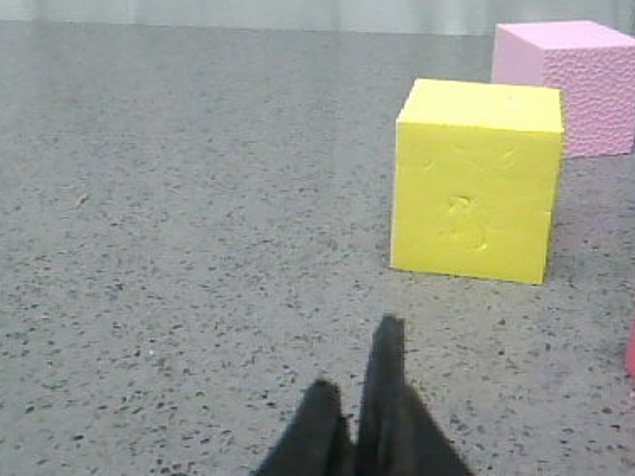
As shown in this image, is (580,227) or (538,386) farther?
(580,227)

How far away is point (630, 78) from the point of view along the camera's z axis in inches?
16.89

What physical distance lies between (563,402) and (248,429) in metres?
0.095

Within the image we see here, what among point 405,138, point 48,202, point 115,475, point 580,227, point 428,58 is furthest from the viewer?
point 428,58

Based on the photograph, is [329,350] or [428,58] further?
[428,58]

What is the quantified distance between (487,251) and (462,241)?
10 mm

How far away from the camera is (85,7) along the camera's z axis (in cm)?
74.4

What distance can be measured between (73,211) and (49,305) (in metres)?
0.086

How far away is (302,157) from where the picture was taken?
1.454 ft

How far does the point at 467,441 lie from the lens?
23.1cm

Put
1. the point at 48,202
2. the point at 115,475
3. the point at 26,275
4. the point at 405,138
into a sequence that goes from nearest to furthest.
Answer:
the point at 115,475 < the point at 405,138 < the point at 26,275 < the point at 48,202

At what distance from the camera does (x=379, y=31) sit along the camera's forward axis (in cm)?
73.8

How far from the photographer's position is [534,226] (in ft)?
0.997

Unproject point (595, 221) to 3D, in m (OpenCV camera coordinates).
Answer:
(0.126, -0.008, 0.367)

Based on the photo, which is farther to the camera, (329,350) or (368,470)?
(329,350)

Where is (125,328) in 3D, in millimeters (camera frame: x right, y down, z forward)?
(-66, 31, 288)

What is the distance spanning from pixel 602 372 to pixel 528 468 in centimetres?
5.6

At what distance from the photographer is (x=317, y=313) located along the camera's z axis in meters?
0.296

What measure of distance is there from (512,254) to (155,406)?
144 millimetres

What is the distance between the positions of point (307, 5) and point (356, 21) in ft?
0.146

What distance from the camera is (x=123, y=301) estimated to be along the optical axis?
0.305 meters

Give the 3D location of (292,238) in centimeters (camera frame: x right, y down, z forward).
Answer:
(-1.1, 0.0, 35.3)

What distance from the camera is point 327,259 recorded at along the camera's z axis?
0.334 meters
